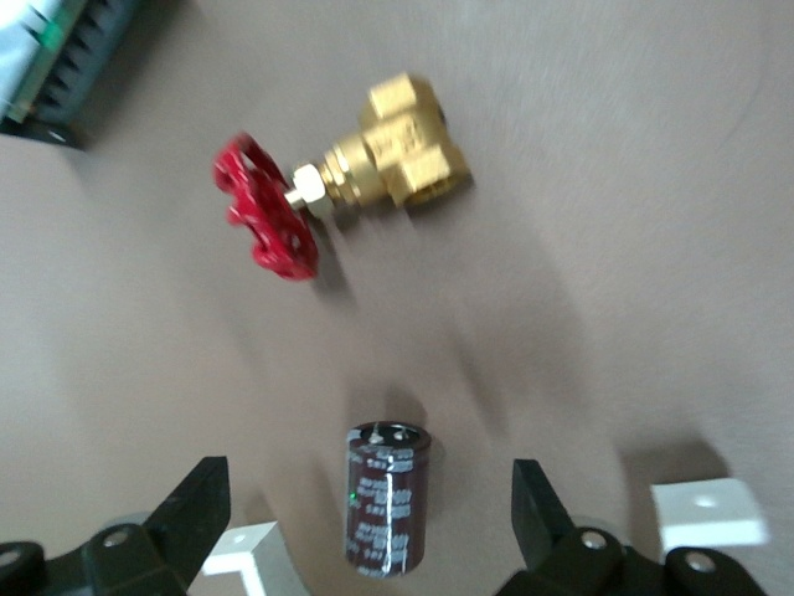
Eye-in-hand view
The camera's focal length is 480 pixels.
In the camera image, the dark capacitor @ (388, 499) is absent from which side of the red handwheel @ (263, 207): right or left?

Left.

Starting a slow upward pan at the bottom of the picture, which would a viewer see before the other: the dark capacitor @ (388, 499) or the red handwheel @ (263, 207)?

The dark capacitor.

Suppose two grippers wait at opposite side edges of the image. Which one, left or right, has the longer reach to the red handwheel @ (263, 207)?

Right.

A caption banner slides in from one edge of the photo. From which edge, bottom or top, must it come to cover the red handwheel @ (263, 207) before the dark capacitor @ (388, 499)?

Top.

